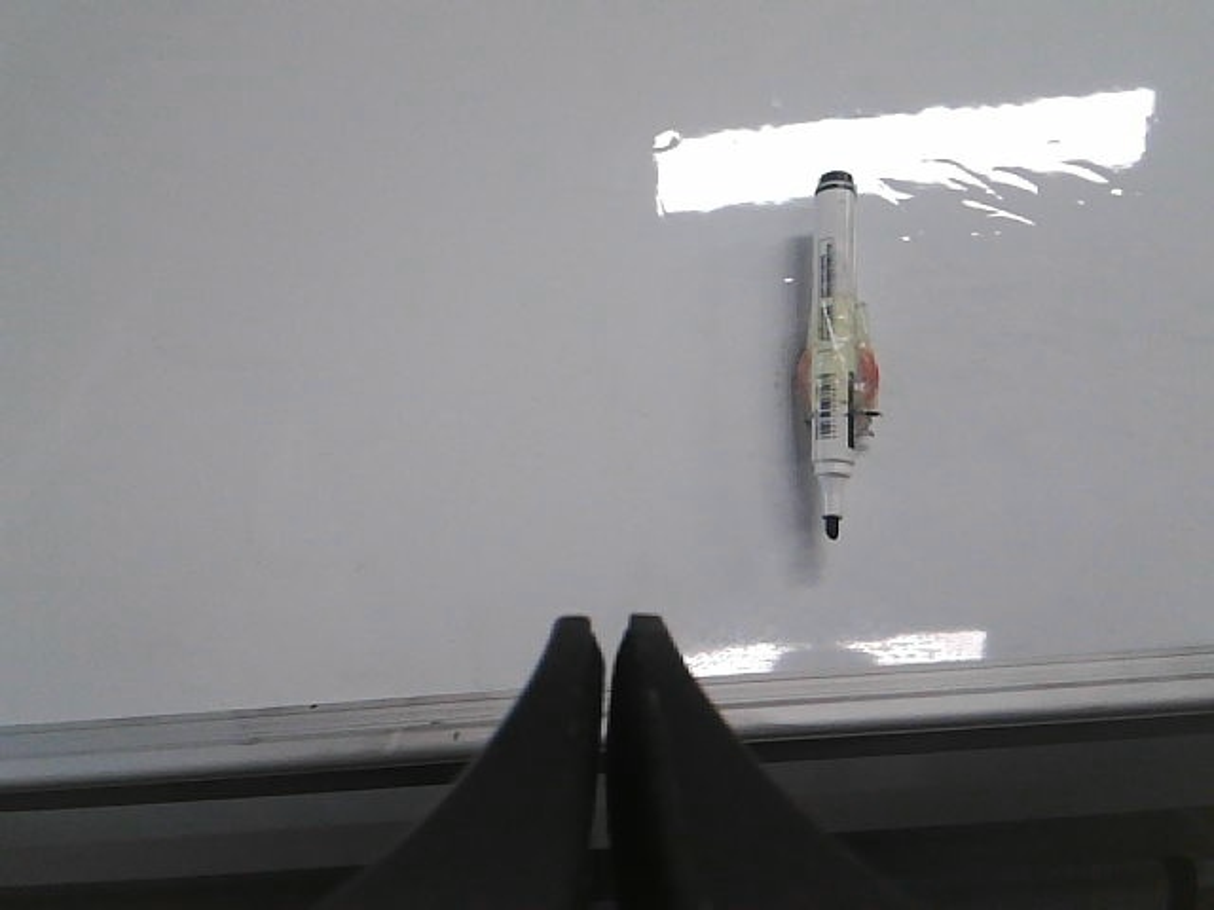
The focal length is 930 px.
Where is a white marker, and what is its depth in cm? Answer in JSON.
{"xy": [841, 378], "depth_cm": 32.4}
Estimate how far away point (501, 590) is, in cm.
32.4
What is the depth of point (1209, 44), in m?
0.385
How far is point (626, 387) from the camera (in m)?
0.344
